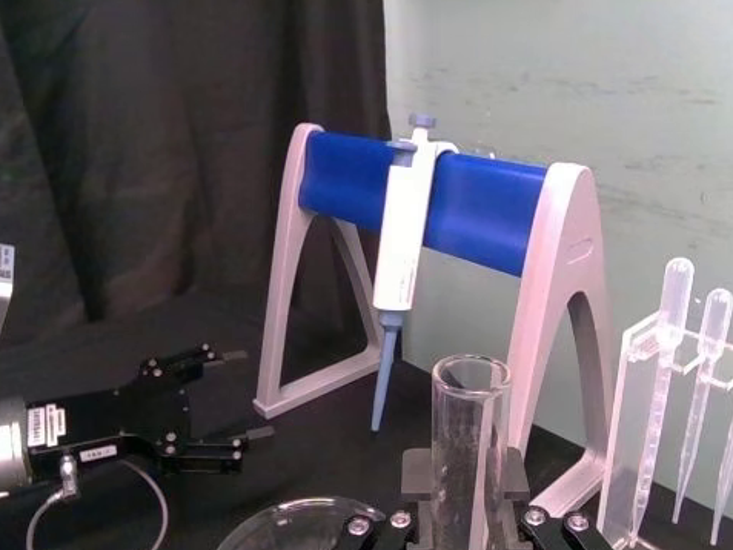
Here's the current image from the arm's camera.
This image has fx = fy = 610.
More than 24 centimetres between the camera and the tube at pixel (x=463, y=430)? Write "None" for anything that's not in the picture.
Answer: No
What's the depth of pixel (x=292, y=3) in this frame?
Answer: 83.7 centimetres
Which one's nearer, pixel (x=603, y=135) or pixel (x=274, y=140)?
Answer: Pixel (x=603, y=135)
